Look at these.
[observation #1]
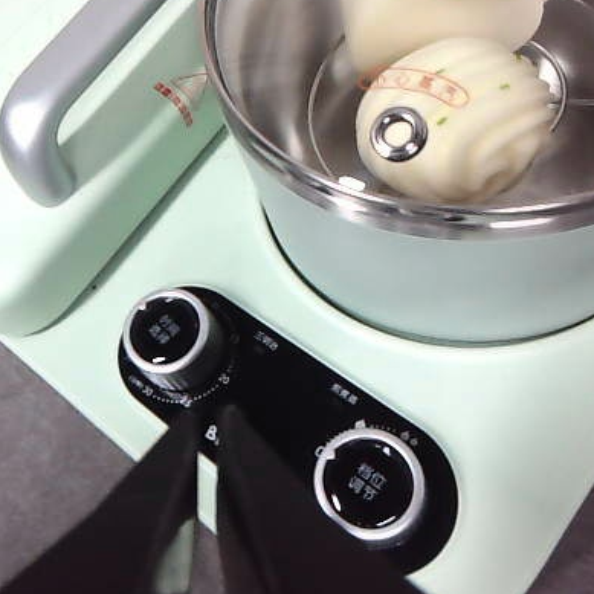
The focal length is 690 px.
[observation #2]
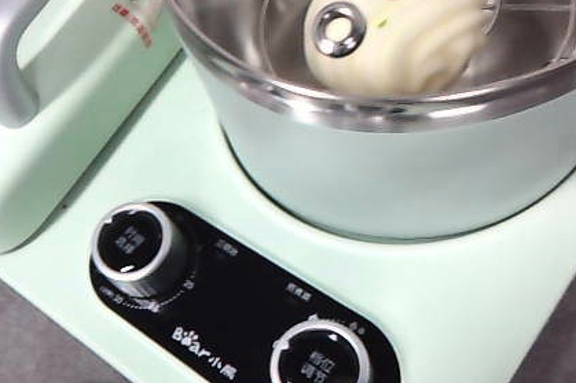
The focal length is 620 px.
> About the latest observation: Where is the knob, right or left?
left
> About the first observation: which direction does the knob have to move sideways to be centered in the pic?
right
